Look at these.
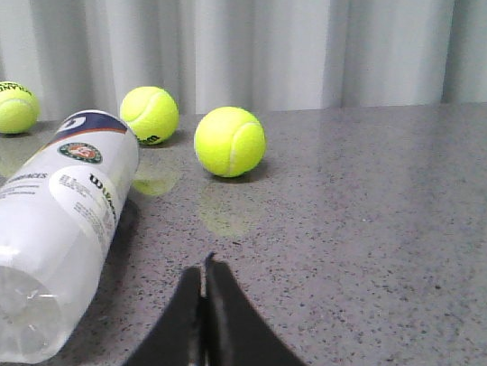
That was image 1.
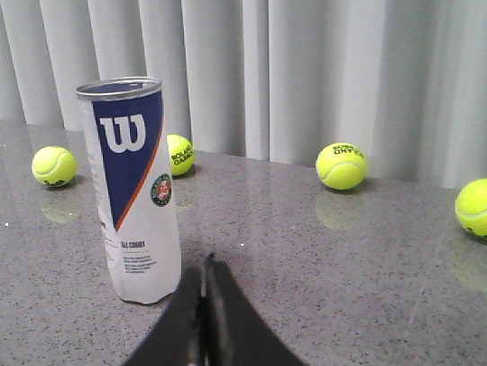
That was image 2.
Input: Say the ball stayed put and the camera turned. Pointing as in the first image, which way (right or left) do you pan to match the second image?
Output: right
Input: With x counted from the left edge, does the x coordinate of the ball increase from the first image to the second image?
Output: no
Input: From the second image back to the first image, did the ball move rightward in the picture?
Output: yes
